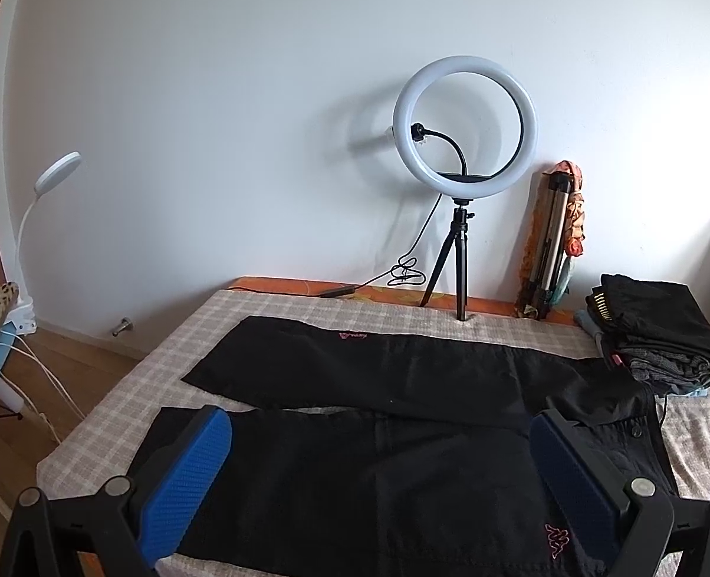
Q1. Give the depth of the spot at pixel (163, 236) relative to the camera. Tell me briefly.
A1. 871 millimetres, roughly.

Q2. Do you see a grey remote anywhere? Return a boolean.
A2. False

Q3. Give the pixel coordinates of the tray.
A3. The camera can't see the tray from here.

